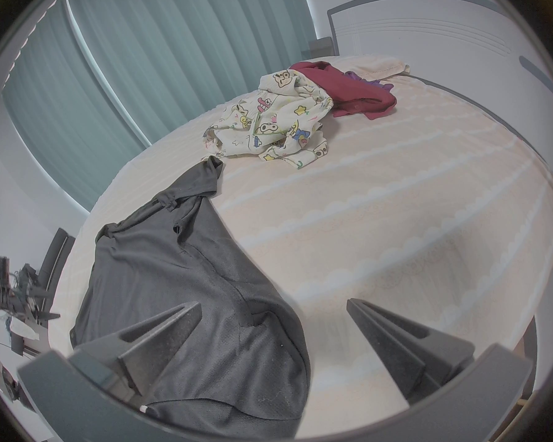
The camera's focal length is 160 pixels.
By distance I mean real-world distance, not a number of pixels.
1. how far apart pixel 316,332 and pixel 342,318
25 mm.
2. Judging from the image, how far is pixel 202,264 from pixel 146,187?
455 mm.
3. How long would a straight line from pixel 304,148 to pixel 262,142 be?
70 mm.
